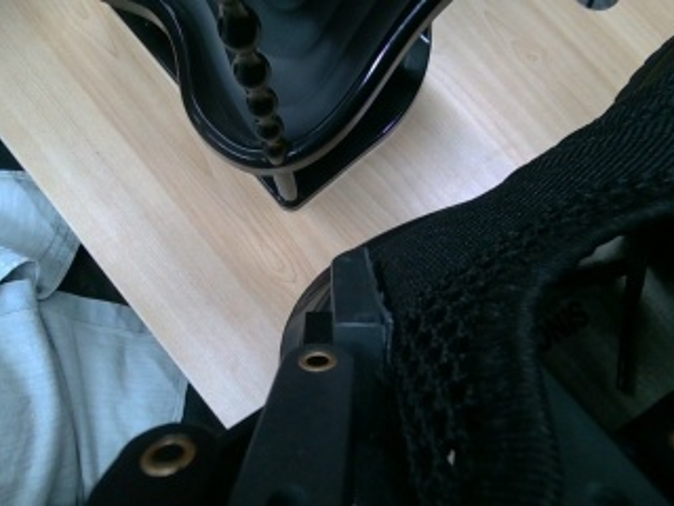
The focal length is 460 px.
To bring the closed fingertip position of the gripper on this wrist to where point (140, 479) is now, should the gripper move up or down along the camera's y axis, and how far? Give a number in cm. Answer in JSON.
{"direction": "down", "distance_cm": 2.0}

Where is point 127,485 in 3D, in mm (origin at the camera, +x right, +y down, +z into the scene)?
(-24, 27, 52)

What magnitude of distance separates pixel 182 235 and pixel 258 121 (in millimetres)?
195

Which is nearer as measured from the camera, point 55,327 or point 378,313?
point 378,313

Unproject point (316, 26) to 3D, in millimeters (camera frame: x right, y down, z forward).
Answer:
(-12, -138, 279)

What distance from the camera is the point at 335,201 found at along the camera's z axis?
0.40 m

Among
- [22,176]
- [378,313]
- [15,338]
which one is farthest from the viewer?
[22,176]

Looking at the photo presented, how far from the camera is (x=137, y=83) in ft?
1.35

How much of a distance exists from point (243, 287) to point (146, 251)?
0.291 ft

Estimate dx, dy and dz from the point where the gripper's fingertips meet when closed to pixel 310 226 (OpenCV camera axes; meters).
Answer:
(-0.033, -0.029, 0.280)

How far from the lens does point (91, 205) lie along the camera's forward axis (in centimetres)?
39.6

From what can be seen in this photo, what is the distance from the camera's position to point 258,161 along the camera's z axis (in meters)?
0.29

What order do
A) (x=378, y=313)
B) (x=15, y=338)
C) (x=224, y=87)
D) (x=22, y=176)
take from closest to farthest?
(x=378, y=313) → (x=224, y=87) → (x=15, y=338) → (x=22, y=176)

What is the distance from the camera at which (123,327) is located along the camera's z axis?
44.5 centimetres

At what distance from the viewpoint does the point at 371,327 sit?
0.08 metres

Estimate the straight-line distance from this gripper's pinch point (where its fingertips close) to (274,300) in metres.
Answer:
0.28

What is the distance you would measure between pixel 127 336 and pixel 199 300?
11.4 cm

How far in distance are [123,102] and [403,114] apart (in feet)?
0.82

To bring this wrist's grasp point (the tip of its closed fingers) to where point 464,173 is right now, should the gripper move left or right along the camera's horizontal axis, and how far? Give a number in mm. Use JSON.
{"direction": "right", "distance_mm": 101}

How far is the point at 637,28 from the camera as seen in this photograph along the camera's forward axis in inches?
16.28

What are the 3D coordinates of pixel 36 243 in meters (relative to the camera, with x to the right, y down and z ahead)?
(-0.291, -0.009, 0.445)

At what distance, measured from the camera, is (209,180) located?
1.308 feet

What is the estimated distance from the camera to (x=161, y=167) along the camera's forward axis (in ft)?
1.31

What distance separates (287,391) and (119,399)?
1.378 feet

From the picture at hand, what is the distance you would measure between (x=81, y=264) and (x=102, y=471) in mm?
194

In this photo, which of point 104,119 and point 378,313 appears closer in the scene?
point 378,313

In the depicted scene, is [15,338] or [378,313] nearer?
[378,313]
